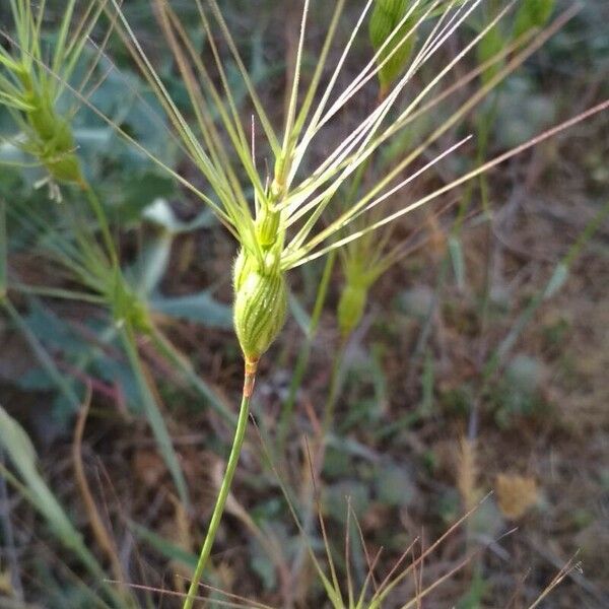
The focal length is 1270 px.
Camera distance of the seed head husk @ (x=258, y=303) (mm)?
The seed head husk @ (x=258, y=303) sits about 116 mm away.
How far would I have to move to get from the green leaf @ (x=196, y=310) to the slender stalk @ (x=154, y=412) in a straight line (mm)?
Looks like 43 mm.
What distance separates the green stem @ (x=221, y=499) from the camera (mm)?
Somewhere near 121 mm.
